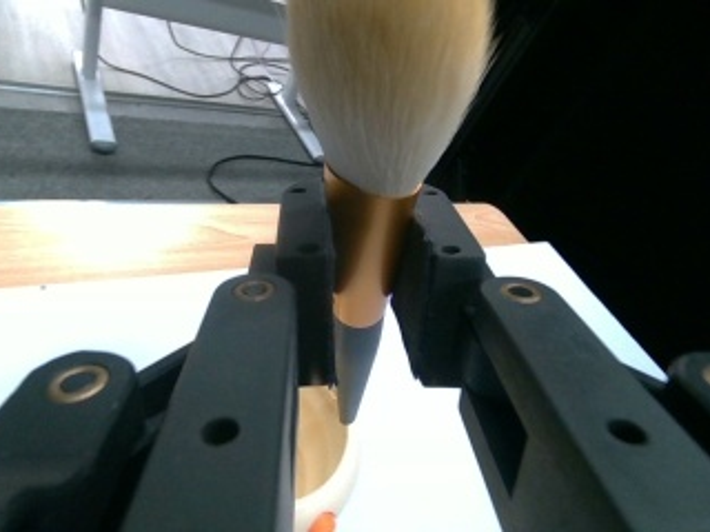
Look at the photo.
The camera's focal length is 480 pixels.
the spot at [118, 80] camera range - 1.7 m
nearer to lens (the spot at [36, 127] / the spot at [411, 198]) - the spot at [411, 198]
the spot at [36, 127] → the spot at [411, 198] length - 1.6 m
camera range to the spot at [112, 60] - 1.8 m
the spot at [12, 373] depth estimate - 0.3 m
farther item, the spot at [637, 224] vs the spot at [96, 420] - the spot at [637, 224]
